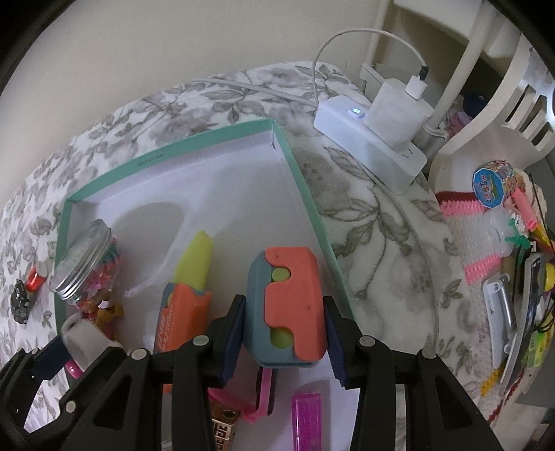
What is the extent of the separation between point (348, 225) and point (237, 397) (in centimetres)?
15.0

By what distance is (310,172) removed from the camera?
0.585 ft

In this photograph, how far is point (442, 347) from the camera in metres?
0.13

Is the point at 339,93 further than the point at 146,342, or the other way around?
the point at 339,93

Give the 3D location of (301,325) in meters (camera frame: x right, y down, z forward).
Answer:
(0.010, 0.040, 0.099)

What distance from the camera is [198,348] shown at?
7.2cm

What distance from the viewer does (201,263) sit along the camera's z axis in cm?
12.0

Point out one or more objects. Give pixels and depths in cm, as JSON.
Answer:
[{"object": "purple bar", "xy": [307, 413], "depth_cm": 10.6}, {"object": "orange-and-teal block toy", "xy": [284, 305], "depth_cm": 10.3}]

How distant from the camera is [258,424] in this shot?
0.11 m

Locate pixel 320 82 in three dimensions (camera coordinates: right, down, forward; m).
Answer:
(0.056, -0.231, 0.237)

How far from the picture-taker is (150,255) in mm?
145

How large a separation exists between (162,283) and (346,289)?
0.414 ft

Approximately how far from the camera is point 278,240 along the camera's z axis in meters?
0.15

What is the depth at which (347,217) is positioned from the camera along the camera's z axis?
16.4 centimetres

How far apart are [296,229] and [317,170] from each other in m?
0.06

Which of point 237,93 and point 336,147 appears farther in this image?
point 237,93

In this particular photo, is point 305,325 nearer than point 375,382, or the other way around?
point 375,382

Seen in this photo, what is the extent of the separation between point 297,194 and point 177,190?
102 mm
